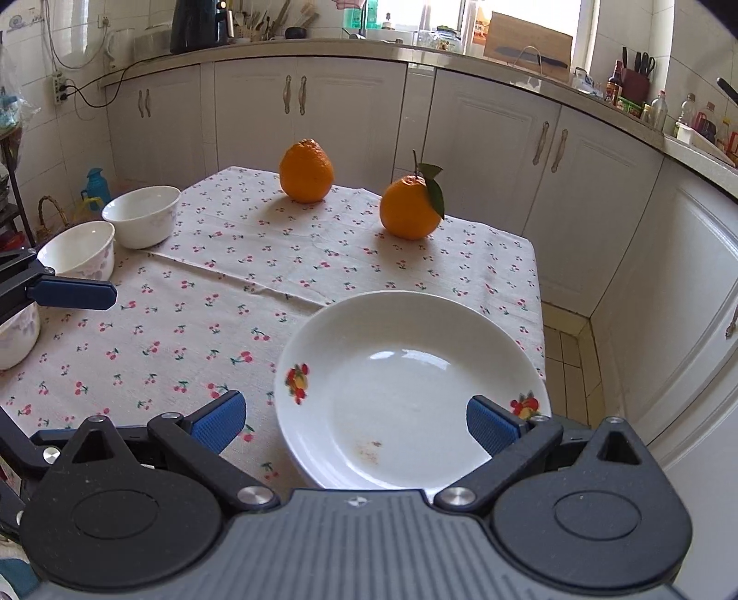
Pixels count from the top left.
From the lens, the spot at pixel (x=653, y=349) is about 62.5 centimeters away.
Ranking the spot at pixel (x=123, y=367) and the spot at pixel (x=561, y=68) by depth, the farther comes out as the spot at pixel (x=561, y=68).
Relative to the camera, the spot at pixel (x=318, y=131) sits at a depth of 105.3 centimeters.
